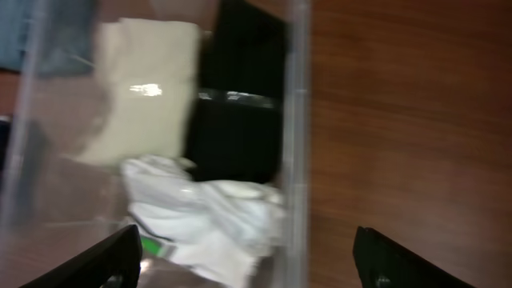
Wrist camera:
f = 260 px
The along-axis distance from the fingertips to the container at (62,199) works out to 9 in.
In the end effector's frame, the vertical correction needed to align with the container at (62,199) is 6 in down.
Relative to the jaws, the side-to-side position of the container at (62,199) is 11 in left.
